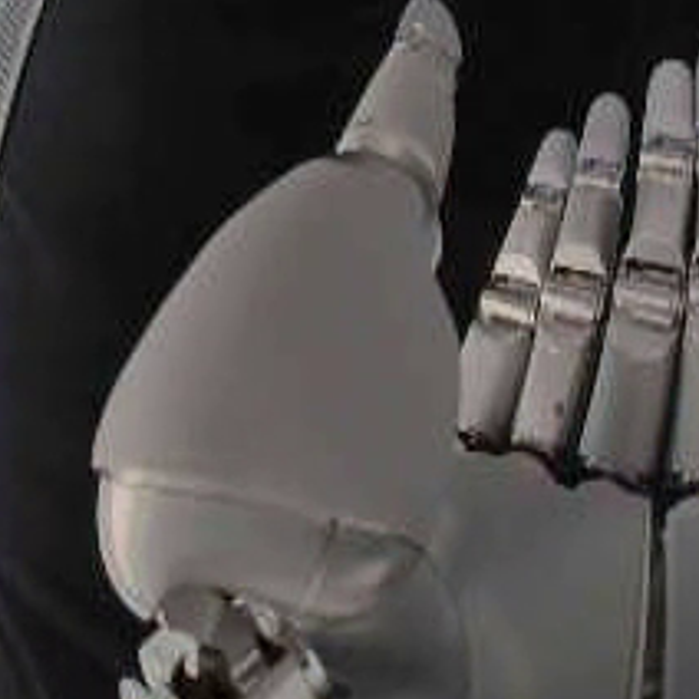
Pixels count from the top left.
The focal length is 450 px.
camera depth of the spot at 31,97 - 1084 millimetres.
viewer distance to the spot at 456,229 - 581 millimetres.
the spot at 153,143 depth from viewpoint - 834 millimetres.
